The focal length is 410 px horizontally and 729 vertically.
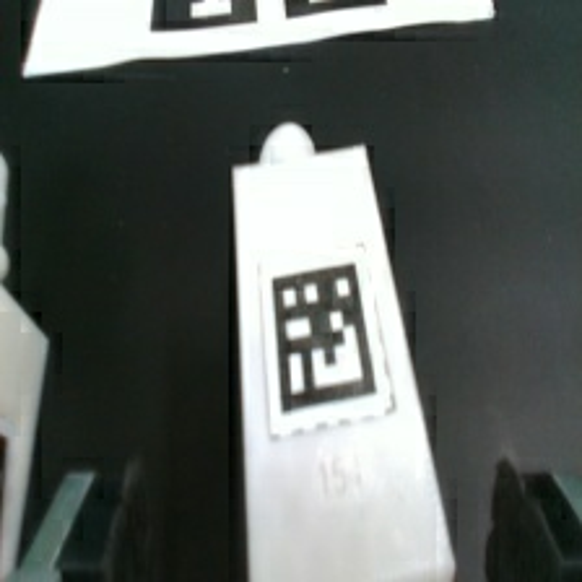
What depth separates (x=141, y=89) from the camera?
173mm

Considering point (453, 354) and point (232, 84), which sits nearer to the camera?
point (453, 354)

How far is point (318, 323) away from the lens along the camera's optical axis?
0.089 m

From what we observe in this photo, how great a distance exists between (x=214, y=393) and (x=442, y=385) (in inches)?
2.68

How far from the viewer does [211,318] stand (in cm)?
13.1

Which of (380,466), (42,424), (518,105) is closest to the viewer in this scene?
(380,466)

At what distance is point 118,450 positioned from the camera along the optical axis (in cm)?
11.5

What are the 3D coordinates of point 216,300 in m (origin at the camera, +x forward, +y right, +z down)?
(0.134, -0.026, 0.003)

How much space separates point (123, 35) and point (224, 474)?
133mm

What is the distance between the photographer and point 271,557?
71 millimetres

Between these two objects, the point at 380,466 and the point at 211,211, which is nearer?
the point at 380,466

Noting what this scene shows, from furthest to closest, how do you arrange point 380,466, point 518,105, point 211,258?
point 518,105 > point 211,258 > point 380,466

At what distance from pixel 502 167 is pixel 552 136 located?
0.083 ft

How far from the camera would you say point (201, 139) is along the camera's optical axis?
16.2cm

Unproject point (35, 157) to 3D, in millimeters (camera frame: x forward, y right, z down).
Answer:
(158, -100, -28)

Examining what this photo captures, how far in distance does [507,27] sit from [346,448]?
16.6cm

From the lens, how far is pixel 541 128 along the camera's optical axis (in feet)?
0.543

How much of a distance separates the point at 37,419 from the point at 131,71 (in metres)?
0.094

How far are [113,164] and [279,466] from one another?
113 mm

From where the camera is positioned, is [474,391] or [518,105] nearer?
[474,391]

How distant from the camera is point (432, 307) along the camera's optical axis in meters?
0.133

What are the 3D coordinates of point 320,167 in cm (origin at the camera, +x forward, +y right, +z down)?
(10.7, 0.7, -1.8)

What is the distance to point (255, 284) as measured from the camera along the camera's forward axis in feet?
0.306
